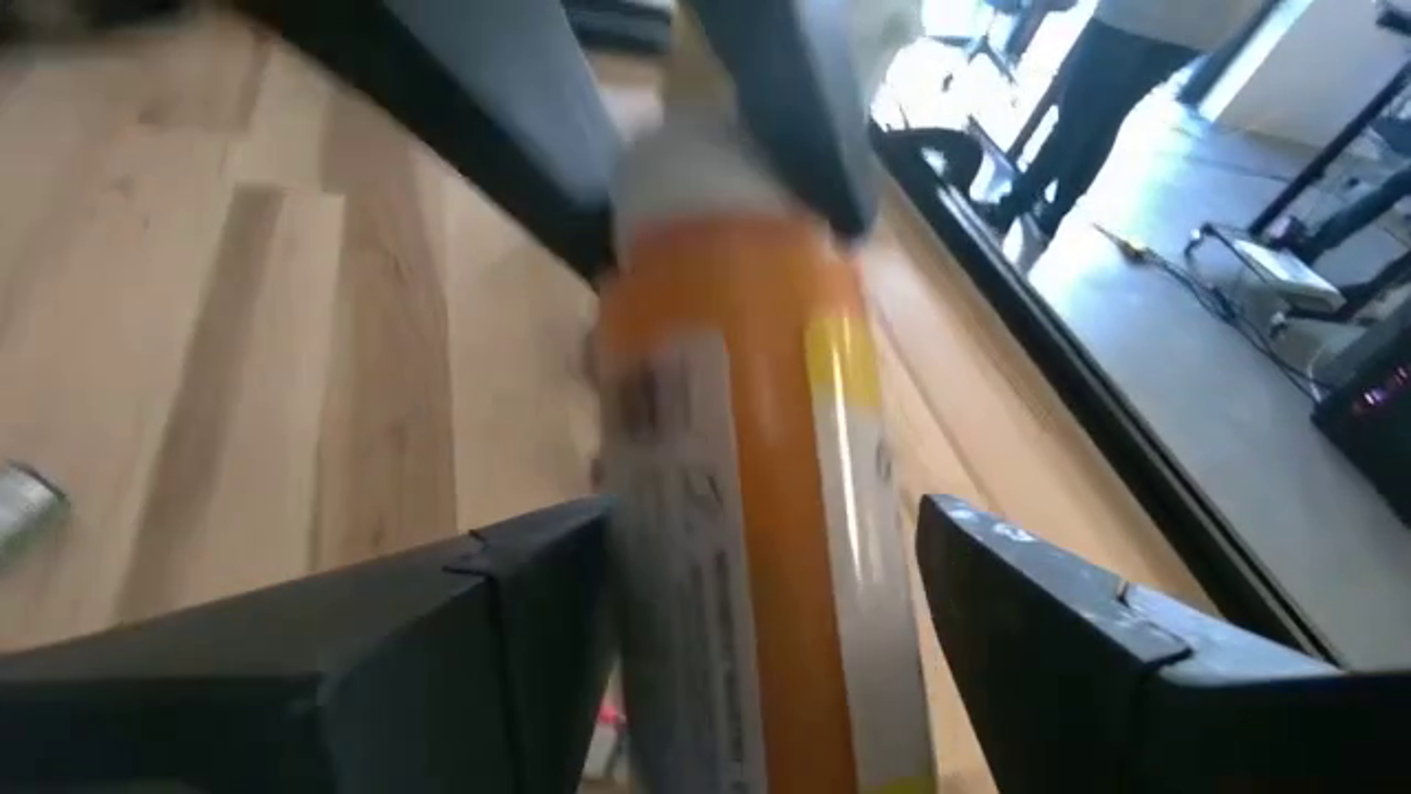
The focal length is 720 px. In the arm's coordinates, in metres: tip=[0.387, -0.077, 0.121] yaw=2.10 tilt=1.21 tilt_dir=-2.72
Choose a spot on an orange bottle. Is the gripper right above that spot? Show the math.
Orange bottle: pixel (772, 658)
Spot straight below the gripper: (788, 519)
Error right in the image ≈ -0.012 m
Error up in the image ≈ -0.036 m
Image right, in the arm's axes = (cos(yaw), sin(yaw)) = (cos(2.10), sin(2.10)) = (-0.505, 0.863)
Image up, in the arm's axes = (-sin(yaw), cos(yaw)) = (-0.863, -0.505)
Move = error right × image right + error up × image up = -0.012 × (-0.505, 0.863) + (-0.036) × (-0.863, -0.505) = (0.037, 0.008) m
New position = tip + move = (0.387, -0.077) + (0.037, 0.008) = (0.424, -0.069) m
Distance to move = √(0.037² + 0.008²) = 0.038 m
Lined up (within 0.02 m)? 0.038 ≥ 0.02, so no
